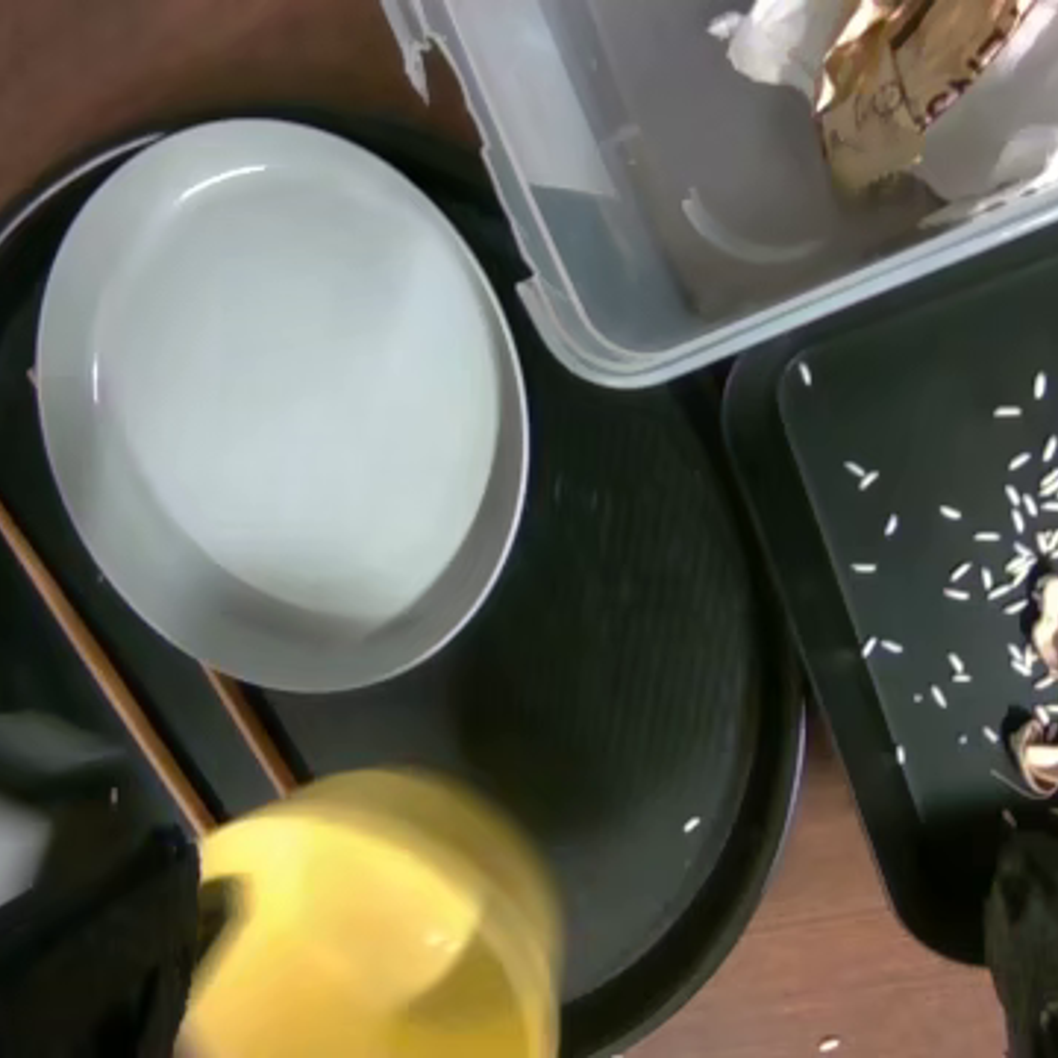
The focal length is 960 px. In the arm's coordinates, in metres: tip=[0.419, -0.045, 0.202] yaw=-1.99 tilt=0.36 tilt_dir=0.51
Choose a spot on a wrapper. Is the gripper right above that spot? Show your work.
Wrapper: pixel (906, 77)
Where the gripper would land: (788, 510)
Offset right in the image ≈ 0.024 m
Offset up in the image ≈ 0.113 m
Image right, in the arm's axes = (cos(yaw), sin(yaw)) = (cos(-1.99), sin(-1.99)) = (-0.407, -0.913)
Image up, in the arm's axes = (-sin(yaw), cos(yaw)) = (0.913, -0.407)
Move = offset right × image right + offset up × image up = 0.024 × (-0.407, -0.913) + 0.113 × (0.913, -0.407) = (0.093, -0.068) m
New position = tip + move = (0.419, -0.045) + (0.093, -0.068) = (0.512, -0.113) m
Length of the move = √(0.093² + (-0.068)²) = 0.115 m
Lined up (within 0.02 m)? 0.115 ≥ 0.02, so no
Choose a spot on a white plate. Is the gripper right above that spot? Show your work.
White plate: pixel (280, 398)
Where the gripper would land: (788, 510)
Offset right in the image ≈ -0.175 m
Offset up in the image ≈ 0.027 m
Image right, in the arm's axes = (cos(yaw), sin(yaw)) = (cos(-1.99), sin(-1.99)) = (-0.407, -0.913)
Image up, in the arm's axes = (-sin(yaw), cos(yaw)) = (0.913, -0.407)
Move = offset right × image right + offset up × image up = -0.175 × (-0.407, -0.913) + 0.027 × (0.913, -0.407) = (0.096, 0.149) m
New position = tip + move = (0.419, -0.045) + (0.096, 0.149) = (0.515, 0.104) m
Length of the move = √(0.096² + 0.149²) = 0.177 m
Lined up (within 0.02 m)? 0.177 ≥ 0.02, so no
